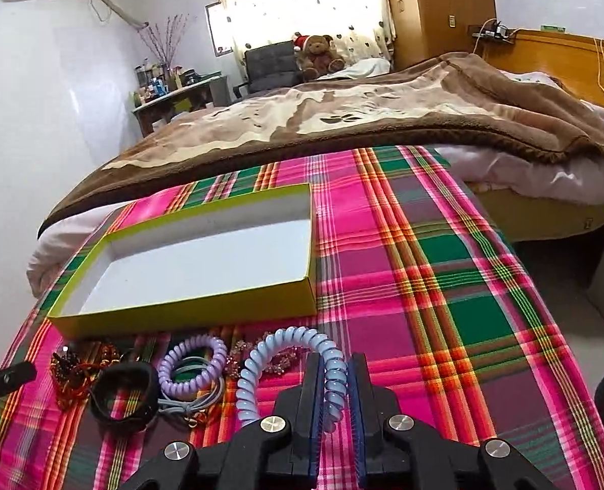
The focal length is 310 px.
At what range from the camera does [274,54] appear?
2.21 m

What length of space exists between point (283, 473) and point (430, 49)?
2128 mm

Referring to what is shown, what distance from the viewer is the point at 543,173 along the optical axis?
19.83 inches

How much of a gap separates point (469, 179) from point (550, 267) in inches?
22.51

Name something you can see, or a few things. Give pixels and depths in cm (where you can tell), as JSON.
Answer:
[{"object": "brown blanket", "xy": [360, 108], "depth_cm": 103.8}, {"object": "purple coil", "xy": [191, 363], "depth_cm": 19.8}, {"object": "yellow-green box", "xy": [183, 310], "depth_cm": 20.9}, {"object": "pale blue coil band", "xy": [274, 350]}, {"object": "black band", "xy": [125, 393]}]

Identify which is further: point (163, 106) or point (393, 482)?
point (163, 106)

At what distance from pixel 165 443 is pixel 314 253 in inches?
7.12

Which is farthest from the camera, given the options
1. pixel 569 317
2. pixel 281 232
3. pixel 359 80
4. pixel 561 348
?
pixel 359 80

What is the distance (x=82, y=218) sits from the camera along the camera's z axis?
2.132ft

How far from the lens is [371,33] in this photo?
2.13 m

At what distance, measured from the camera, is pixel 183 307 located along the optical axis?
208mm

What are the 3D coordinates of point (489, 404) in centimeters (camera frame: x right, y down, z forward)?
(10.0, 8.3, 12.8)

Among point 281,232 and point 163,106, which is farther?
point 163,106

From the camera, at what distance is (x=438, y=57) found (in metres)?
1.51

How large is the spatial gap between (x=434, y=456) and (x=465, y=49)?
2.19m

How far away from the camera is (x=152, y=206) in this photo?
47.2 cm

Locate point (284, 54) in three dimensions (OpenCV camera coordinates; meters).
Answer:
(-0.182, -1.567, 2.201)

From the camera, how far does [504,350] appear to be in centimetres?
15.2
